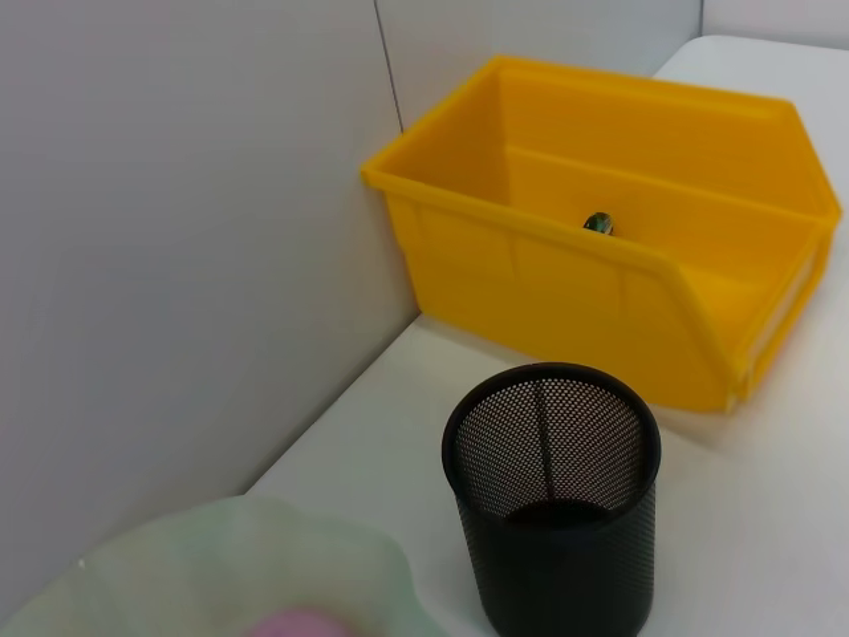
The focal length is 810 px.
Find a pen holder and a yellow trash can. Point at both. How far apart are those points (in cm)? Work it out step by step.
Pen holder: at (551, 498), depth: about 40.2 cm
Yellow trash can: at (610, 266), depth: about 38.4 cm
Offset across the image: about 11.7 cm
Depth offset = 40.2 - 38.4 = 1.8 cm
Total distance = sqrt(offset across the image^2 + depth offset^2) = sqrt(11.7^2 + 1.8^2) = 11.8 cm
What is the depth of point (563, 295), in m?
0.42
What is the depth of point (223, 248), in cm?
39.4
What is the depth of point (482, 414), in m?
0.35
